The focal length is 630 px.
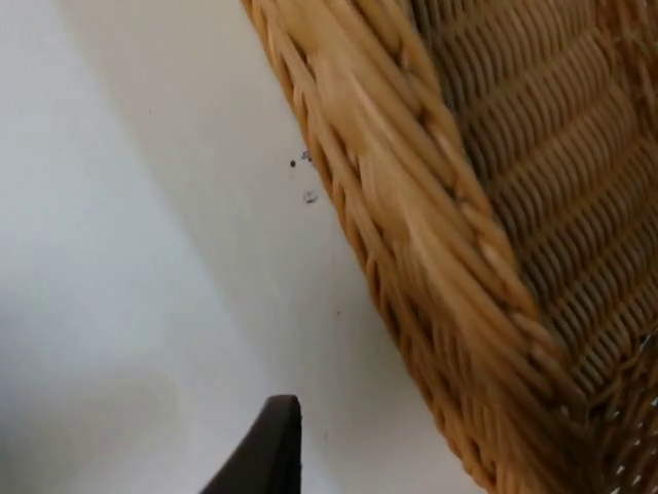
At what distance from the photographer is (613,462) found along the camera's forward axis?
8.00 inches

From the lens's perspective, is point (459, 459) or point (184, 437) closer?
point (184, 437)

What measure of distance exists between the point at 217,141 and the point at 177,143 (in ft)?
0.036

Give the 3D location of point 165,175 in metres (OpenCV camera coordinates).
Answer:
(-0.041, -0.020, 0.154)

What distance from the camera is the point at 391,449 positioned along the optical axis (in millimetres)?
190

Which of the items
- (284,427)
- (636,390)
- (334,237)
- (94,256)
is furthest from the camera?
(636,390)

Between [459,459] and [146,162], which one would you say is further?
[459,459]

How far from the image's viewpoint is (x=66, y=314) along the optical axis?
0.453 ft

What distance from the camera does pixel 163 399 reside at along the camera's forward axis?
0.150 meters

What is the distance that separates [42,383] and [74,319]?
15 mm

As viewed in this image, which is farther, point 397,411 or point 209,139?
point 397,411

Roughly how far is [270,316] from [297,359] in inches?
0.57

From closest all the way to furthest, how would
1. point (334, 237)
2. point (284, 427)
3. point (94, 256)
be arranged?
point (284, 427), point (94, 256), point (334, 237)

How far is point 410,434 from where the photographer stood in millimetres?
195

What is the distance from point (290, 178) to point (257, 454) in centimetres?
9.8

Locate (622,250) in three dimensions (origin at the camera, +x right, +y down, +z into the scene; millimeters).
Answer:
(104, -3, 229)

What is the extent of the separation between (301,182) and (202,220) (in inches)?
1.27

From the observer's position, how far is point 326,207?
181 millimetres

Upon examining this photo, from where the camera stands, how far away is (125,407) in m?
0.144

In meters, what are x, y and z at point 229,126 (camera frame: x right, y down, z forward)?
(-0.027, -0.034, 0.165)

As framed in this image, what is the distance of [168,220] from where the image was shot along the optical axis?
153mm

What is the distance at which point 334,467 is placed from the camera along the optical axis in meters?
0.177

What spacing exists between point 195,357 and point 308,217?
5.0 cm
